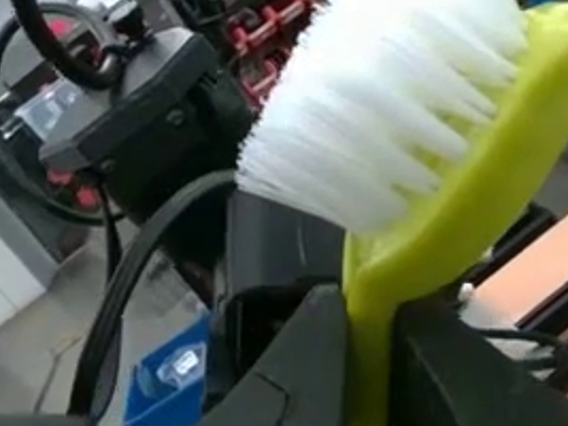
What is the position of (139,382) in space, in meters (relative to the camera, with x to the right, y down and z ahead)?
(-0.489, 0.569, 2.338)

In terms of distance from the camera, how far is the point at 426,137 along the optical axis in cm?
9.0

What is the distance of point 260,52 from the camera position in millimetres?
2040

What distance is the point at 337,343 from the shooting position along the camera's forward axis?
0.083m

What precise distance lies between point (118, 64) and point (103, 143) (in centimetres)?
3.7

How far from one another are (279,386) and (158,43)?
18.6cm

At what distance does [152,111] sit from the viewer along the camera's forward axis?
21.2 centimetres

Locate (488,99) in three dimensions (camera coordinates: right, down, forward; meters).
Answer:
(0.027, -0.015, 0.090)

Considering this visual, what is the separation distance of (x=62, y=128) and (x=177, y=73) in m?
0.049

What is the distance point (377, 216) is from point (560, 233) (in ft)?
1.933

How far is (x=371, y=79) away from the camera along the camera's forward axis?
0.298ft

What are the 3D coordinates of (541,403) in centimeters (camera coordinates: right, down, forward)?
(2.5, 1.8, 6.7)

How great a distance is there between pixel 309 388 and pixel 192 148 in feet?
0.523

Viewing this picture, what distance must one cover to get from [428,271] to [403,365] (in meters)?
0.014

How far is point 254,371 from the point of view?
2.94 inches

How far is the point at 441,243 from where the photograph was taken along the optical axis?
9.1cm

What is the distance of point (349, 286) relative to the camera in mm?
95

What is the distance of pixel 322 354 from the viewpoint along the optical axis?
7.9 cm
